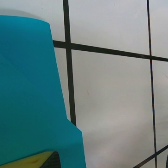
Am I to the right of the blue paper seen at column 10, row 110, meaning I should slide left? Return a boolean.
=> True
